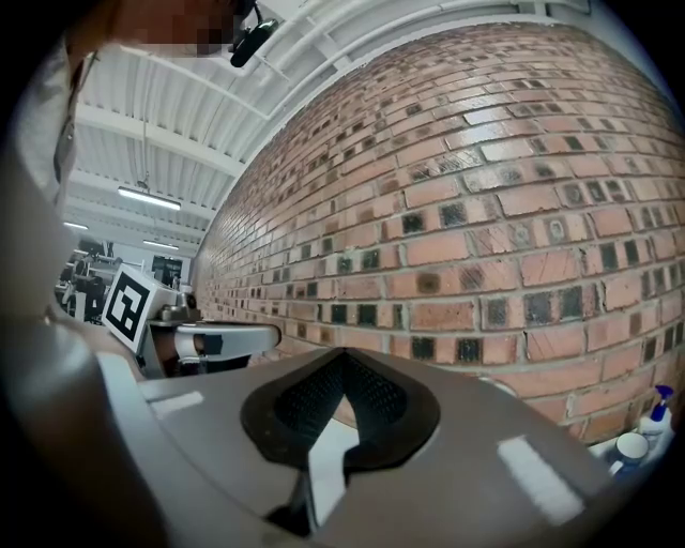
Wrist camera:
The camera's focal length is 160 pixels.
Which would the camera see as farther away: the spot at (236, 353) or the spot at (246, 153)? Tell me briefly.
The spot at (246, 153) is further away.
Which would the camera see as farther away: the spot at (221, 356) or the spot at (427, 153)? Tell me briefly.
The spot at (427, 153) is further away.
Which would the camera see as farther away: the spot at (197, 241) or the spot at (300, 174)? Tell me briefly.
The spot at (197, 241) is further away.
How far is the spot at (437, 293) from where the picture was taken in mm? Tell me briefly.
The spot at (437, 293) sits about 261 millimetres away.
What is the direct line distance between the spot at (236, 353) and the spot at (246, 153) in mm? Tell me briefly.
approx 2579 millimetres
